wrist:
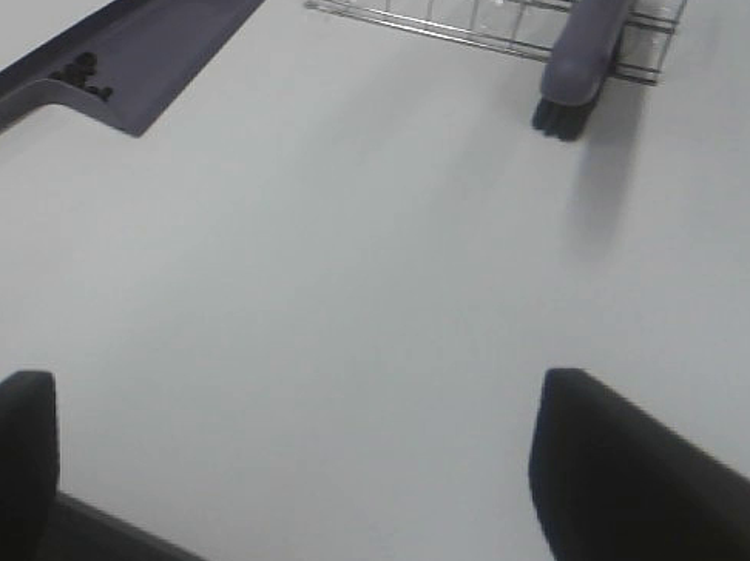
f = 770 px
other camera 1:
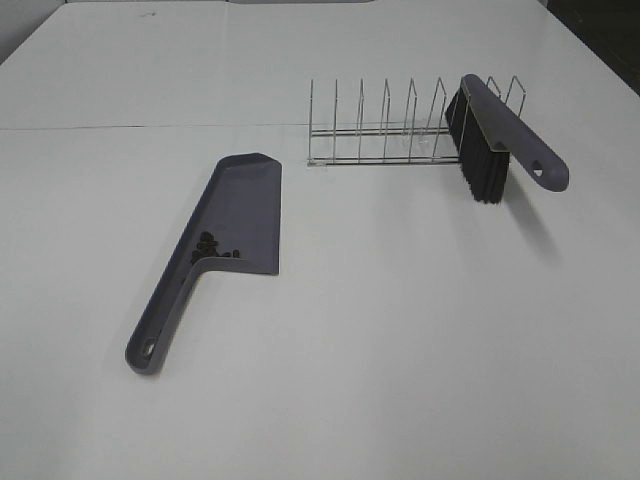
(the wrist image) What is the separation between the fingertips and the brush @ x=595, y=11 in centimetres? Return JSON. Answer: {"result_cm": 42.0}
